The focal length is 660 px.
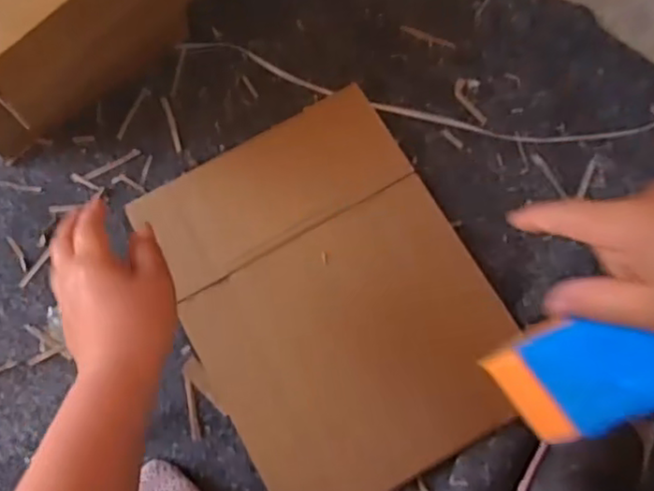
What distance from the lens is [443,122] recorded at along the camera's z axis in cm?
77.4

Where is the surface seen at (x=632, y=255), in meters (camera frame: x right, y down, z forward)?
(0.144, 0.002, 0.351)

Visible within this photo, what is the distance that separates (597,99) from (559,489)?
429mm

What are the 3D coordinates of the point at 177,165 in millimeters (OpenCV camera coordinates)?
(-171, -92, 726)

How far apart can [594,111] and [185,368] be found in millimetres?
542

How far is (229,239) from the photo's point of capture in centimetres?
69.8

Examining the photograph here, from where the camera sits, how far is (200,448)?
67.8 cm

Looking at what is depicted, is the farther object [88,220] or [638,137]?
[638,137]

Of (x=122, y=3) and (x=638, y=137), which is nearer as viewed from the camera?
(x=122, y=3)

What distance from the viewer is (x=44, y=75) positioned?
21.11 inches

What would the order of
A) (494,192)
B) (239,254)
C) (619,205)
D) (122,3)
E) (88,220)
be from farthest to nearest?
(494,192) > (239,254) > (122,3) > (88,220) > (619,205)

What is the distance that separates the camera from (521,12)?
812 millimetres

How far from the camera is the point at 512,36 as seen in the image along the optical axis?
0.81 m

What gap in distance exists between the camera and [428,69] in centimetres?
78.5

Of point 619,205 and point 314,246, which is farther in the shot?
point 314,246

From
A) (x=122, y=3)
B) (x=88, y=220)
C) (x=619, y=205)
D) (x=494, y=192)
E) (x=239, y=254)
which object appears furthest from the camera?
(x=494, y=192)

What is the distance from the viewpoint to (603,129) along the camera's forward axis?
0.80m

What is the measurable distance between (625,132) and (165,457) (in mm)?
608

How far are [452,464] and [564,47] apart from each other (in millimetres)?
487

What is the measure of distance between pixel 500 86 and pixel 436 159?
121 millimetres

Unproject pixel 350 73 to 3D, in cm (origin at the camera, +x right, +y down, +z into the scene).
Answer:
(2.5, -20.5, 77.6)

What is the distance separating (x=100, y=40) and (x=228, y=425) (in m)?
0.40

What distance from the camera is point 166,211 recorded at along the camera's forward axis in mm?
696
